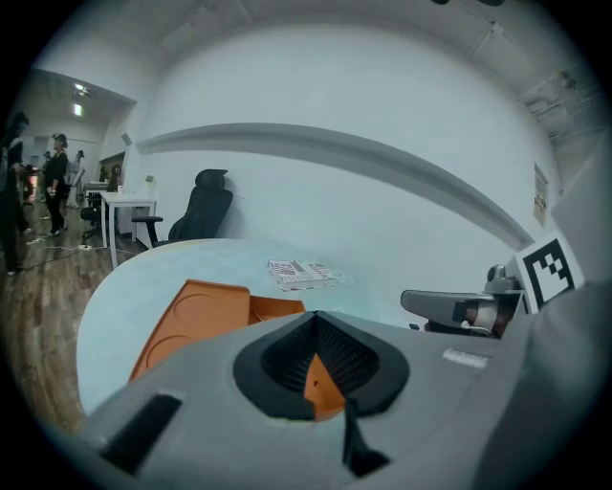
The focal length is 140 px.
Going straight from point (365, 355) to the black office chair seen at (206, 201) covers 1.199 meters.
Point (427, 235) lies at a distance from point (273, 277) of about 1.004 meters.
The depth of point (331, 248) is 0.941 meters.
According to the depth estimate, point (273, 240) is 1.002 meters from the camera.
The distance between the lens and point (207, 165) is 1.009 meters.
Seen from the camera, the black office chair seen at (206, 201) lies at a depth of 0.903 meters.
